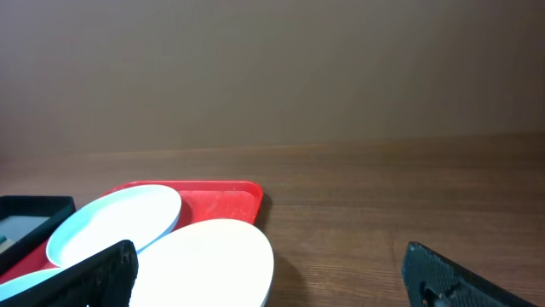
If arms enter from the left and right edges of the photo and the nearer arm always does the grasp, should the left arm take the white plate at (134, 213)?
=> yes
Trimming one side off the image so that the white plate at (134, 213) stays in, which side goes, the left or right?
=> right
